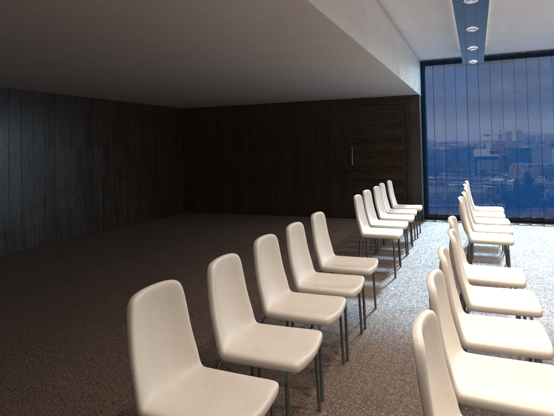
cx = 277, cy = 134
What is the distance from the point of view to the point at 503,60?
8.85 metres

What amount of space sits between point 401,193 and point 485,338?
6.98 meters

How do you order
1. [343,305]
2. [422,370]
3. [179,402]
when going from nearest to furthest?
[422,370] < [179,402] < [343,305]

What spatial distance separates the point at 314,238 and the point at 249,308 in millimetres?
1426

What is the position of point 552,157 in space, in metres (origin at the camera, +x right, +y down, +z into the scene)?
(4.97, 0.42, 8.54)

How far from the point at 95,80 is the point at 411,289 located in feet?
15.8

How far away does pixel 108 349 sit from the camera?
3582mm

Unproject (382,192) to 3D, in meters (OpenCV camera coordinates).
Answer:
(1.67, 0.91, 7.52)

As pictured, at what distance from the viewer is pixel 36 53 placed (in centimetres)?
462

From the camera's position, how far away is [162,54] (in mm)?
4826

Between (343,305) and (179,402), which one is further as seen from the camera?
(343,305)

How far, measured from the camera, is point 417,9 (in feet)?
19.1

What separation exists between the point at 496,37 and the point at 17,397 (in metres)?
7.49

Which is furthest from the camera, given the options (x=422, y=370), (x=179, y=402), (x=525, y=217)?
(x=525, y=217)

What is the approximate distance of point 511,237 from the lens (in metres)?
5.17

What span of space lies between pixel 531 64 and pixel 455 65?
1300 mm

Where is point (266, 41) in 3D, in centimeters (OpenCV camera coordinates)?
(-9, -85, 433)

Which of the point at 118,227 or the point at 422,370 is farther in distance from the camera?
the point at 118,227

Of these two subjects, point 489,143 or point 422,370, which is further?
point 489,143

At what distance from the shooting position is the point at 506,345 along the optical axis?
7.91ft

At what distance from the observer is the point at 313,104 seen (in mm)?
10052

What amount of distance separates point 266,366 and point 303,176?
784 centimetres

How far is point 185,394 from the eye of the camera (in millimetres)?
2037
